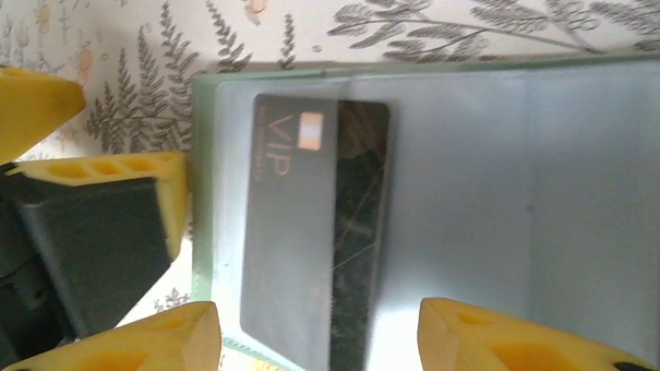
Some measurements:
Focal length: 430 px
### The open grey-green card holder at <529, 169> doesn't move. Which way, right or left, does the black VIP card need to travel in the image to reach it?
right

### Is it true that advancing the gripper 5.3 cm would make its fingertips overshoot the open grey-green card holder at <529, 169>? (Y/N)
Y

### which way vertically in the image should the gripper go to back away from the open grey-green card holder at <529, 169>, down or up?
down

### Would 10 cm of travel straight ahead put the fingertips short of the black VIP card? (Y/N)
N

